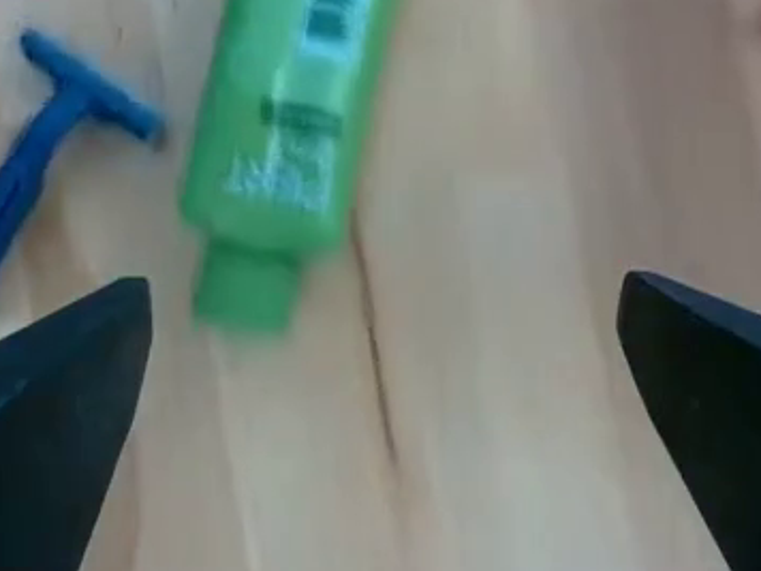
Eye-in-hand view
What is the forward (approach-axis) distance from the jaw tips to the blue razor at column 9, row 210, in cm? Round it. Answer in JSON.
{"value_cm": 5}
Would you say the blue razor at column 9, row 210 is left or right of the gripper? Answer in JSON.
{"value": "left"}
